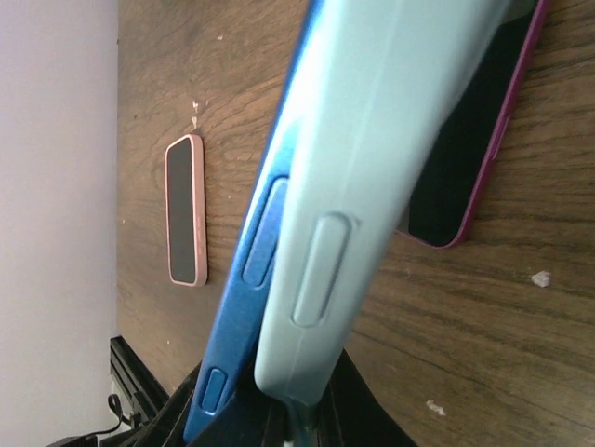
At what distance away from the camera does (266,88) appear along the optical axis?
27.2cm

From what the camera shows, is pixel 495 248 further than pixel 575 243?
Yes

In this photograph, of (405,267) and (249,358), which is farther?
(405,267)

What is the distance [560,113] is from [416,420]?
5.77 inches

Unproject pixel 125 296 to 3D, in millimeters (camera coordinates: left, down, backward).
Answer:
(290, 125, -616)

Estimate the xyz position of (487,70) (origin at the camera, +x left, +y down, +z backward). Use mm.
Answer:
(-74, -59, -139)

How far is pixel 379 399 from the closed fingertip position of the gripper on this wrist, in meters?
0.12

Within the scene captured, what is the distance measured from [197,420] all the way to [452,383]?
0.415ft

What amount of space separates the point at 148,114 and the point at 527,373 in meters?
0.51

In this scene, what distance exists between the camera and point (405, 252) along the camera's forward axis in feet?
0.58

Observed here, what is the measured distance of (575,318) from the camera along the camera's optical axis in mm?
124

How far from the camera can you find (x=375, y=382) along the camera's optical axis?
7.66 inches

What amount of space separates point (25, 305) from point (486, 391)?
742mm

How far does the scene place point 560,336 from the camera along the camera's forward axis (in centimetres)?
12.8

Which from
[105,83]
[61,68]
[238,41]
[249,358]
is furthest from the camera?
[105,83]

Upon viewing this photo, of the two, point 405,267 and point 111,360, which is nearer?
point 405,267

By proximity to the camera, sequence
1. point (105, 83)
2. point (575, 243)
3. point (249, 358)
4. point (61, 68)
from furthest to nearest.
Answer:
point (105, 83) > point (61, 68) > point (575, 243) > point (249, 358)

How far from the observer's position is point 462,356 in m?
0.16

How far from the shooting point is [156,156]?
476mm

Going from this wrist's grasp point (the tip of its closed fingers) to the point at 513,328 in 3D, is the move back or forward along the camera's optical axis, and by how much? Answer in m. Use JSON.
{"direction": "forward", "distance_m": 0.045}

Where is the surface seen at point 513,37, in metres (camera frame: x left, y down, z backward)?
(-0.079, -0.068, -0.131)

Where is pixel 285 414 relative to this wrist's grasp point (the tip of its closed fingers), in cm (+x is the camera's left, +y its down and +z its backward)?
(0.3, 0.1, 2.9)

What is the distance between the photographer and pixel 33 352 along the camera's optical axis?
646 millimetres

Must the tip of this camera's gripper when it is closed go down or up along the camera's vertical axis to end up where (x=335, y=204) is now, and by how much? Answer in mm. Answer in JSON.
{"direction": "up", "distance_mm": 37}

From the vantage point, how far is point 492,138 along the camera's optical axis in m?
0.14

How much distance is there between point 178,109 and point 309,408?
0.41 meters

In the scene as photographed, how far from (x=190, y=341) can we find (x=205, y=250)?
0.12m
